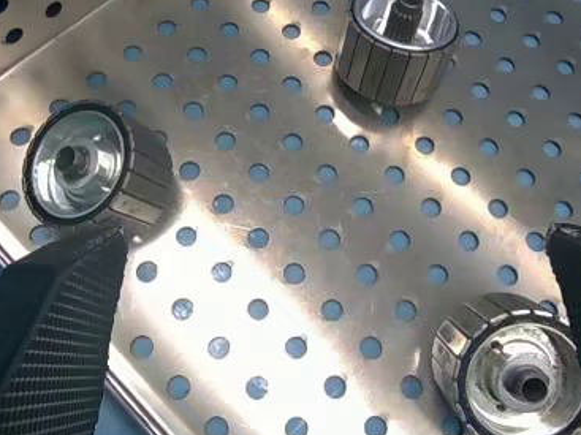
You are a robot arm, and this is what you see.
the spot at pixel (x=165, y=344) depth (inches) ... 7.3
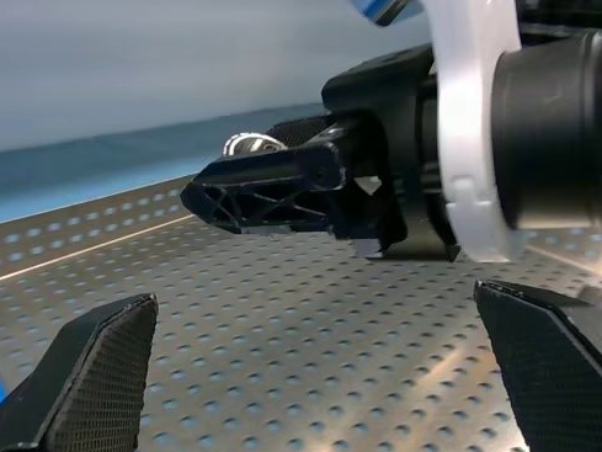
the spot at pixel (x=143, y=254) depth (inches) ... 18.3
